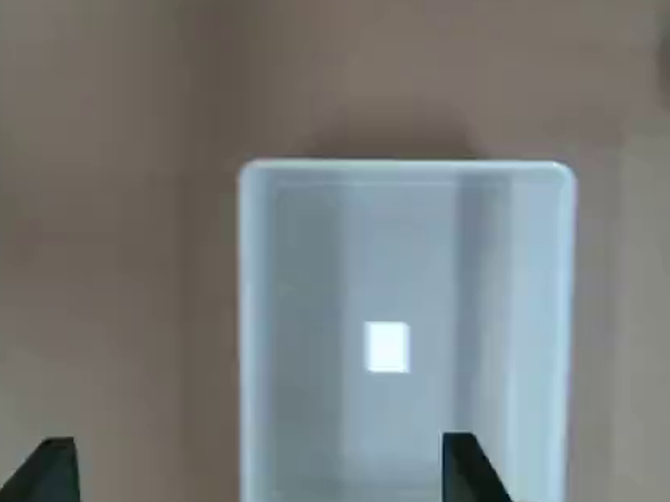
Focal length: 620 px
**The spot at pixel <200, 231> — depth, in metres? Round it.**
0.54 m

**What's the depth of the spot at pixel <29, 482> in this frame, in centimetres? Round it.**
12 cm

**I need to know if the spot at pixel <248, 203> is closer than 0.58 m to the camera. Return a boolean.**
true

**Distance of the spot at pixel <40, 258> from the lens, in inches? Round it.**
21 in

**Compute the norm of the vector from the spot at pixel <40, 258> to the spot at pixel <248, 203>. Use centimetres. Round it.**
22 cm

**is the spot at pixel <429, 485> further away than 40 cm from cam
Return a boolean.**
true

